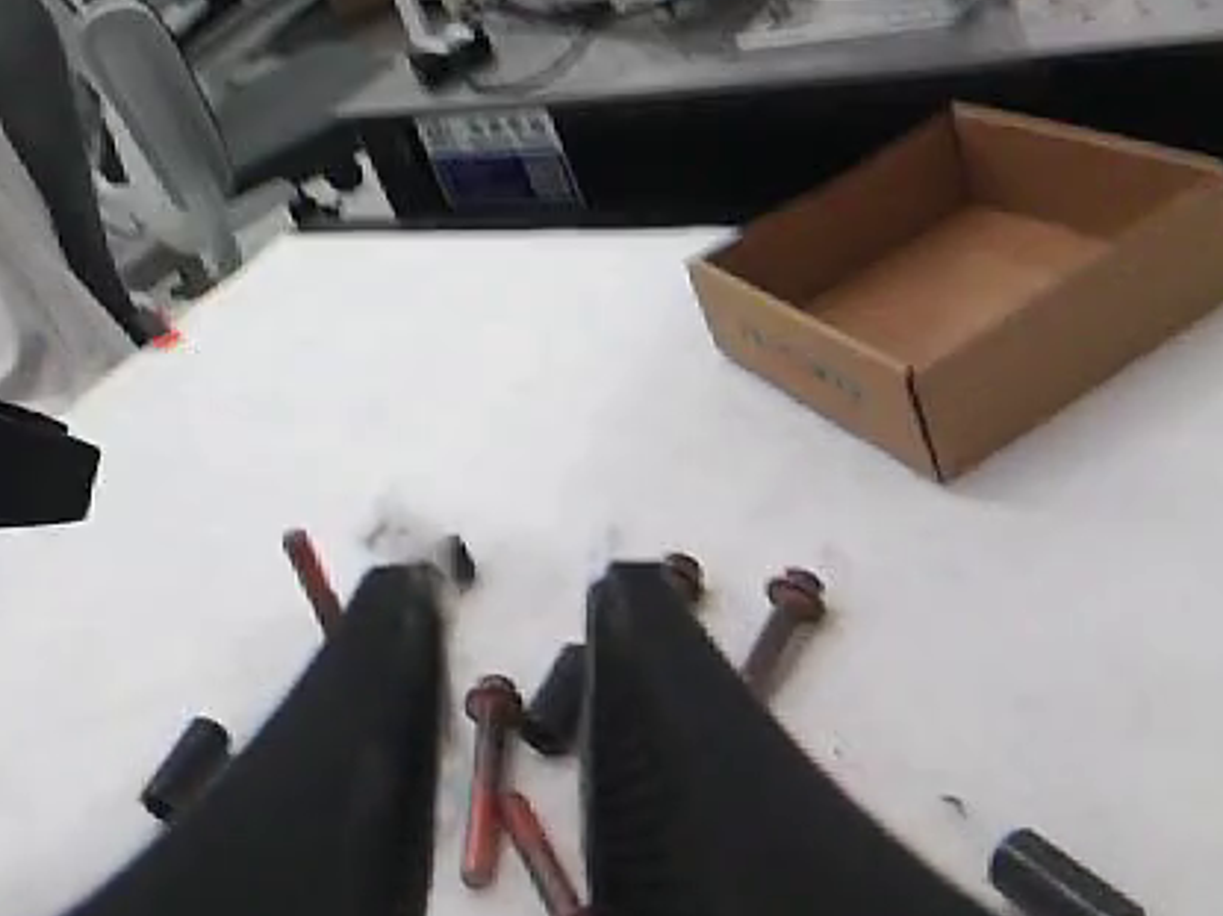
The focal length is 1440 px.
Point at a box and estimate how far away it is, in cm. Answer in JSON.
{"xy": [976, 281], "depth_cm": 61.2}
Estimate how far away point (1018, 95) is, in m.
0.668
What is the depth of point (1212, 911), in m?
0.343
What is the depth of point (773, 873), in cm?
7.6
